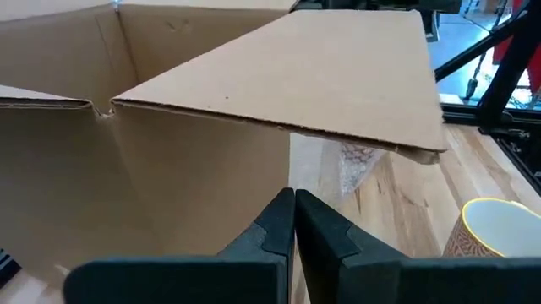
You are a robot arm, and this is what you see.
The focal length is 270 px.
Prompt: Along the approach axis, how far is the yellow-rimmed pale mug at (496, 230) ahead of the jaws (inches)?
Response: 5.8 in

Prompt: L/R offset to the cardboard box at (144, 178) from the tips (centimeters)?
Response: left: 7.8 cm

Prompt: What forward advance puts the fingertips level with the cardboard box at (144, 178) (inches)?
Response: 1.3 in

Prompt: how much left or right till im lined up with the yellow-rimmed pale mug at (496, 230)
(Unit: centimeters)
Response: right: 22.8 cm

